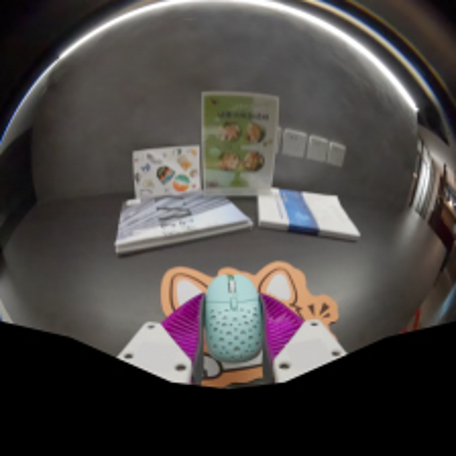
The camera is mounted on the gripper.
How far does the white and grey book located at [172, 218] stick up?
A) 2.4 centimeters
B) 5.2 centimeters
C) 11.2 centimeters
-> A) 2.4 centimeters
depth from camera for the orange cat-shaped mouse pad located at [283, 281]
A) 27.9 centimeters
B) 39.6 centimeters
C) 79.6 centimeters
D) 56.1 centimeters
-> A) 27.9 centimeters
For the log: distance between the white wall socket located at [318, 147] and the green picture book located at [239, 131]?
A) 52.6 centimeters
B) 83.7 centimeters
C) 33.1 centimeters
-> C) 33.1 centimeters
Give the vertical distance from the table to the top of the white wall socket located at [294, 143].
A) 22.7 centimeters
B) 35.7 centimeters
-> A) 22.7 centimeters
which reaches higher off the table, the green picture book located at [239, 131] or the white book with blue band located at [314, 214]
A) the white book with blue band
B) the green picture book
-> B) the green picture book
